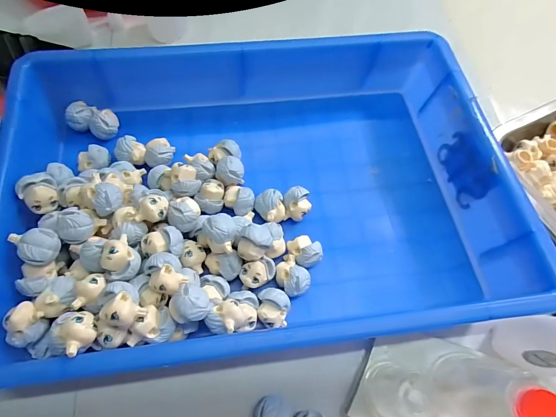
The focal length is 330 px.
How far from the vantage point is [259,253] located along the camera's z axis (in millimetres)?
235

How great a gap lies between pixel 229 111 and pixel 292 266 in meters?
0.17

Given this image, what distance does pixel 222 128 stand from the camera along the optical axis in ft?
1.03

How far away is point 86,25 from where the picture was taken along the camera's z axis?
34.3 cm

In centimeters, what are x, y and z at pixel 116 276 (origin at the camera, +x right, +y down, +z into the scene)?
(-10.6, 4.4, 20.6)

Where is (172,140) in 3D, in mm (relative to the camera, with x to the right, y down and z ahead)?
(-99, -63, 298)

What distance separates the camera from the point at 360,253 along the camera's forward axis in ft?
0.90

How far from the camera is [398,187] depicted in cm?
30.8

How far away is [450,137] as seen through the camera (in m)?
0.30

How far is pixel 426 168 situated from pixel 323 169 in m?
0.10

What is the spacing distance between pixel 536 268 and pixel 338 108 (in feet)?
0.69

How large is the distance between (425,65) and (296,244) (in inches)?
8.44

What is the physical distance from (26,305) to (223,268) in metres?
0.13

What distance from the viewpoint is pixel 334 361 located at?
0.24 m

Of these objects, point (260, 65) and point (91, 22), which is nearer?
point (260, 65)

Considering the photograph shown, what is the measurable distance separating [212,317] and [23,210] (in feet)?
0.51

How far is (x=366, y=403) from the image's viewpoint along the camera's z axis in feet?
0.74

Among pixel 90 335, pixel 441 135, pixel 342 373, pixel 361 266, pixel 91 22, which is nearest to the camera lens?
pixel 90 335

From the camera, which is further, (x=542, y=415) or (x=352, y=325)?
(x=352, y=325)

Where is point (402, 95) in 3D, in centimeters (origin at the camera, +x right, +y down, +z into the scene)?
(12.9, -11.8, 35.4)

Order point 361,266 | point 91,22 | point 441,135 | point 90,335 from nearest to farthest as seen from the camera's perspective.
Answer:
1. point 90,335
2. point 361,266
3. point 441,135
4. point 91,22

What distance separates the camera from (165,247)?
21.9cm

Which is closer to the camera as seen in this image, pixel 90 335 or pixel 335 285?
pixel 90 335
